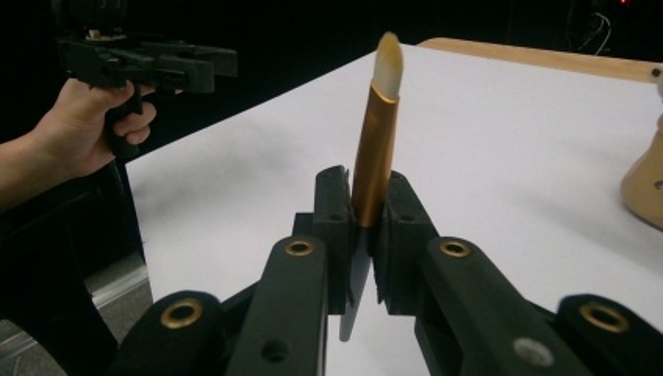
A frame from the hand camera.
(1) What's the straight distance from point (440, 292) over to the slim brush near (374, 149)?
A: 2.1 cm
B: 3.6 cm
Solution: B
(2) camera distance: point (130, 55) less than the slim brush near (374, 149)?
A: Yes
B: No
Solution: B
(3) How far off is point (174, 287) from point (624, 284)?
A: 14.0 cm
B: 30.6 cm
Solution: B
